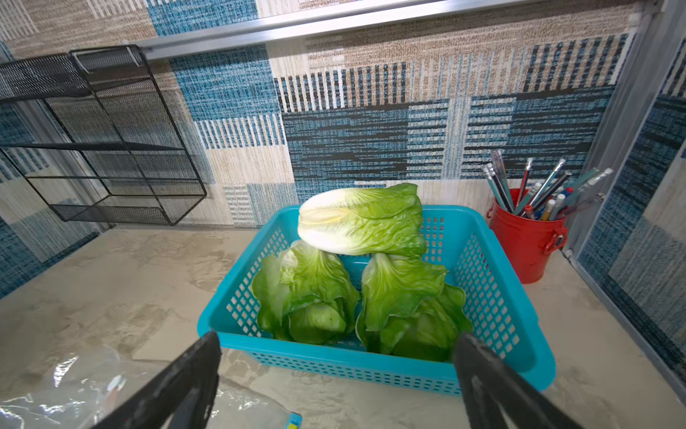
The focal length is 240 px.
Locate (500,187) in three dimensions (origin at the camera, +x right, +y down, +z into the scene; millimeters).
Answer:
(255, -36, 381)

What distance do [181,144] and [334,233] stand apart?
1.445 feet

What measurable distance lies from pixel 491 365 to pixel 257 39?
0.487 metres

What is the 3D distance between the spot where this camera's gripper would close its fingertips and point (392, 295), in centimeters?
20.0

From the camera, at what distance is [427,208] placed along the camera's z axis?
40.7cm

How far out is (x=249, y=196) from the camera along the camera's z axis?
2.026 ft

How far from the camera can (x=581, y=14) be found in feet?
1.080

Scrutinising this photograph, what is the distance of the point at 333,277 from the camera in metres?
0.331

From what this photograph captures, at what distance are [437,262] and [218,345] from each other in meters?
0.406

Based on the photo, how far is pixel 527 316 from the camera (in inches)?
9.15

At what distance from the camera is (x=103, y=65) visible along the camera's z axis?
1.559 feet

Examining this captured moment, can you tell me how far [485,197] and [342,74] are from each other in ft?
1.171

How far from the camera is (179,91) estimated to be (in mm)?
519

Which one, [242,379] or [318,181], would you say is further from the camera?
[318,181]

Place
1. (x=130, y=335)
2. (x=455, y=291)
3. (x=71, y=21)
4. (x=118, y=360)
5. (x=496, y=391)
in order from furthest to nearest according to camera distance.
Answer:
(x=71, y=21) → (x=130, y=335) → (x=118, y=360) → (x=455, y=291) → (x=496, y=391)

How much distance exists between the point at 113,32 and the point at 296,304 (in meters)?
0.615

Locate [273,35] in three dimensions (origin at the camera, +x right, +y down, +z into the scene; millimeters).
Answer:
(-108, -270, 395)

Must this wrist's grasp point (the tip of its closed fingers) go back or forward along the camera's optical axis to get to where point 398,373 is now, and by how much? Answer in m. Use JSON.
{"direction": "forward", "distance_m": 0.115}

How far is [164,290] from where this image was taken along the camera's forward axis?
1.551 feet

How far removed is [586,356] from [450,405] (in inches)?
7.26

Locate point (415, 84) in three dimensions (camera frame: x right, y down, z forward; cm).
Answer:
(13.3, -20.6, 41.8)

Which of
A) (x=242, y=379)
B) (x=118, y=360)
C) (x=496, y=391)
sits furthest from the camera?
(x=118, y=360)

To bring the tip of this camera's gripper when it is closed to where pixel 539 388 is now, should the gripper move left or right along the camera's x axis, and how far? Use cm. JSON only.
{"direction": "right", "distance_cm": 15.6}

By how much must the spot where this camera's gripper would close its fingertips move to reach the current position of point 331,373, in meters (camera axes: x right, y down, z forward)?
(-0.011, 0.136, 0.205)

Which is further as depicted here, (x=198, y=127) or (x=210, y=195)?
(x=210, y=195)

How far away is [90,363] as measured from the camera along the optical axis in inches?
14.26

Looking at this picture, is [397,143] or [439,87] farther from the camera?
[397,143]
